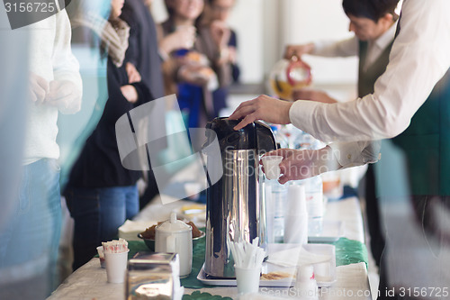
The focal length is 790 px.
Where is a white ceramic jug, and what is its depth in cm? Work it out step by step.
Pixel: (175, 241)
Opposite edges: (166, 221), (190, 273)
Size in the image = sqrt((190 - 166)^2 + (273 - 221)^2) = 57 px
Actual size ≈ 13.5 cm
Distance = focal length * actual size / size in the image = 790 * 13.5 / 57 = 187.1 cm
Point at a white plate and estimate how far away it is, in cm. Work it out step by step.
Pixel: (280, 269)
Opposite edges: (197, 278), (334, 264)
Size in the image = sqrt((334 - 197)^2 + (278 - 264)^2) = 138 px
Actual size ≈ 31.9 cm
Distance = focal length * actual size / size in the image = 790 * 31.9 / 138 = 182.6 cm
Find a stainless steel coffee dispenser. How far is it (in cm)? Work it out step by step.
Pixel: (234, 192)
Opposite edges: (223, 277), (247, 125)
Size in the image = sqrt((247 - 223)^2 + (277 - 125)^2) = 154 px
Actual size ≈ 35.8 cm
Distance = focal length * actual size / size in the image = 790 * 35.8 / 154 = 183.6 cm
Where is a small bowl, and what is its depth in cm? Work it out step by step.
Pixel: (152, 241)
Opposite edges: (138, 237), (205, 235)
Size in the image = sqrt((205 - 138)^2 + (237 - 235)^2) = 67 px
Actual size ≈ 17.3 cm
Distance = focal length * actual size / size in the image = 790 * 17.3 / 67 = 204.0 cm
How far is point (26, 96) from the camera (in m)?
2.040
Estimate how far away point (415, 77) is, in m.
1.763
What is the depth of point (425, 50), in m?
1.763
